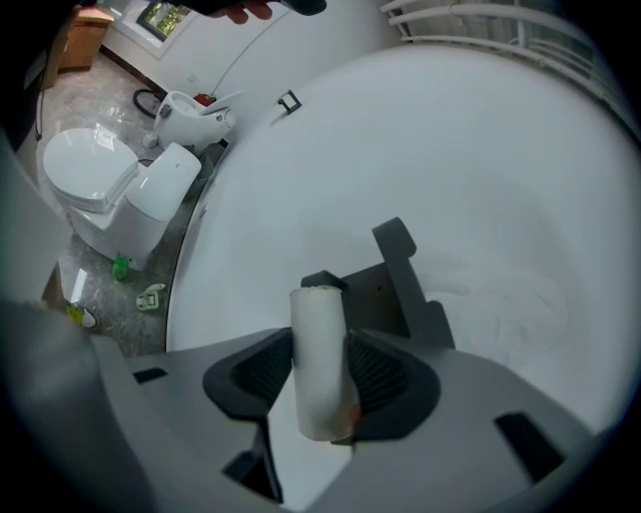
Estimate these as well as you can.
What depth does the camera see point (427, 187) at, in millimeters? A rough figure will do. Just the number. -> 162
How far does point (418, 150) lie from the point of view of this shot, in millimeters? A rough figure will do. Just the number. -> 185
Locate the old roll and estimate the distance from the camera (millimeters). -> (317, 323), 89mm
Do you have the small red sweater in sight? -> No
